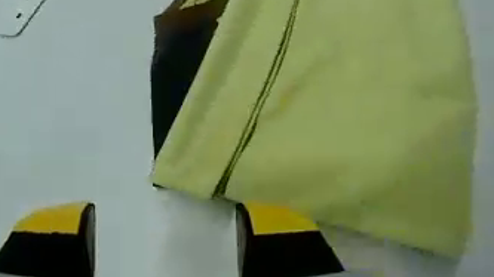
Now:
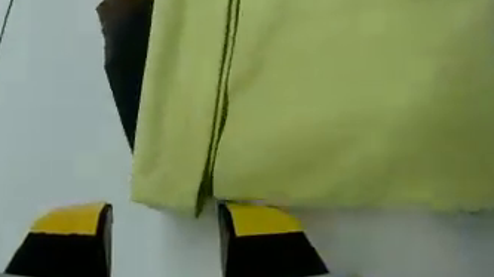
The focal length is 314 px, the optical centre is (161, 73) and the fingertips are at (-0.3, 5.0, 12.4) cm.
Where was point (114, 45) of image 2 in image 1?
[163, 53]
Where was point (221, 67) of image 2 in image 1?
[258, 99]
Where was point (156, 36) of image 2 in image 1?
[209, 61]
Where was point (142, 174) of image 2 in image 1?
[169, 164]
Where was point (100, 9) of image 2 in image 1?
[157, 19]
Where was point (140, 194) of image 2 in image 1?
[162, 179]
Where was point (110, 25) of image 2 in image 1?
[162, 35]
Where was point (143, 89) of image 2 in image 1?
[186, 97]
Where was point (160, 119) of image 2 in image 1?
[196, 124]
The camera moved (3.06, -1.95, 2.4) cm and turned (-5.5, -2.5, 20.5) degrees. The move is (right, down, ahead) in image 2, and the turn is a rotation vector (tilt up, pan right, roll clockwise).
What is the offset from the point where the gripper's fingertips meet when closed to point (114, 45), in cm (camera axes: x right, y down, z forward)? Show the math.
In image 1: (163, 53)
Lens distortion: small
Corrected for the turn = (163, 53) rotated by (5.5, 2.5, -20.5) degrees = (164, 21)
Parallax in x = 164 - 114 = 50 px
Pixels from centre = 164 - 161 = 3 px
Depth = (focal length * move right - pixels from centre * move ahead) / parallax = (314 * 3.06 - 3 * 2.4) / 50 = (960.84 - 7.2) / 50 = 953.64 / 50 = 19.1 cm
Right of the camera = (x - centre x) * depth / focal length = (114 - 161) * 19.1 / 314 = -2.9 cm
Down from the camera = (y - centre y) * depth / focal length = (45 - 73) * 19.1 / 314 = -1.7 cm
From the fingertips = (right, down, depth) - fingertips = (-2.9, -1.7, 19.1) - (-0.3, 5.0, 12.4) = (-2.6, -6.7, 6.7) cm
Between the fingers? no
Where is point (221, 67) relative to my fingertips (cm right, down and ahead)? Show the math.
In image 1: (258, 99)
Lens distortion: too large to triangulate
Estimated depth: about 13.4 cm
Right of the camera = (x - centre x) * depth / focal length = (221 - 161) * 13.4 / 314 = 2.6 cm
Down from the camera = (y - centre y) * depth / focal length = (67 - 73) * 13.4 / 314 = -0.3 cm
From the fingertips = (right, down, depth) - fingertips = (2.6, -0.3, 13.4) - (-0.3, 5.0, 12.4) = (2.9, -5.3, 1.0) cm
Between the fingers? no
